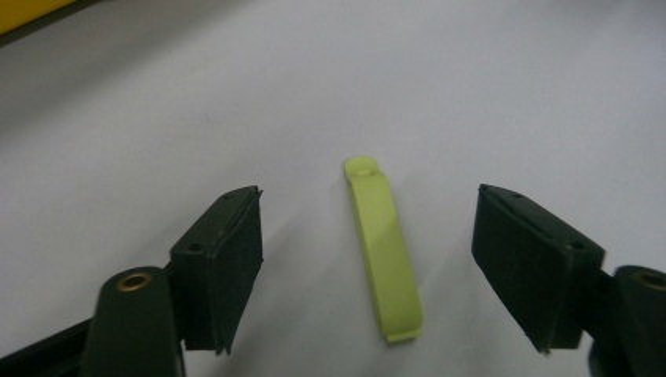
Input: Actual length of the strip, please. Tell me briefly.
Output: That's around 6.8 cm.
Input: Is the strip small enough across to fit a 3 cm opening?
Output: Yes
